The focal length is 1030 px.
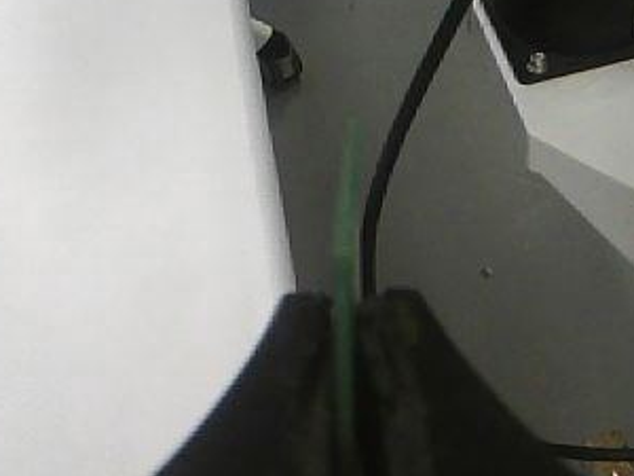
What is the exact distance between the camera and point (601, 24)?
0.405 metres

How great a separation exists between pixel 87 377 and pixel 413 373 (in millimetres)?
288

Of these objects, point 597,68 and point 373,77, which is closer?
point 597,68

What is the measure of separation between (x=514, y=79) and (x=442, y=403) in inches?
13.48

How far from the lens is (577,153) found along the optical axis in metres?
0.406

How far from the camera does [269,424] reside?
9.3 cm

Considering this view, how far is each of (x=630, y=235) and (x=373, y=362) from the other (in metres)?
0.345

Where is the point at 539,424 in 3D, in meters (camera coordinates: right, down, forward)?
(0.245, 0.203, 1.165)

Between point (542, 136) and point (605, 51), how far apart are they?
0.152ft

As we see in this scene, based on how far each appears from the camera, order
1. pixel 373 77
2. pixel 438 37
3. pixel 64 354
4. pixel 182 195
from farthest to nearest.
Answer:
pixel 373 77 > pixel 182 195 > pixel 64 354 > pixel 438 37

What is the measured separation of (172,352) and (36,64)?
0.568 feet

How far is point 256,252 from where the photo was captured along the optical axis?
395 millimetres

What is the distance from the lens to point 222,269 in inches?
15.44

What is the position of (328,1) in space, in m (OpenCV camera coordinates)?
(0.018, -0.375, 1.616)

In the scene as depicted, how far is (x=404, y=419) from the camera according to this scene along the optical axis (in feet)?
0.305

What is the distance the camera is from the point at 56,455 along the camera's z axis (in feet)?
1.171

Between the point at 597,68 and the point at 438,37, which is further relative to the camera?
the point at 597,68

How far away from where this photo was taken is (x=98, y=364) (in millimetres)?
375

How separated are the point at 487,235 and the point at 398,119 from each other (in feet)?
3.196

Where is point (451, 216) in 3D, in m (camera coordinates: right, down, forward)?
(0.174, -0.027, 1.345)

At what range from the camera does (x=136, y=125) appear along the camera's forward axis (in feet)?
1.452

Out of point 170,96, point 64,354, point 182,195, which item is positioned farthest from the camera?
point 170,96
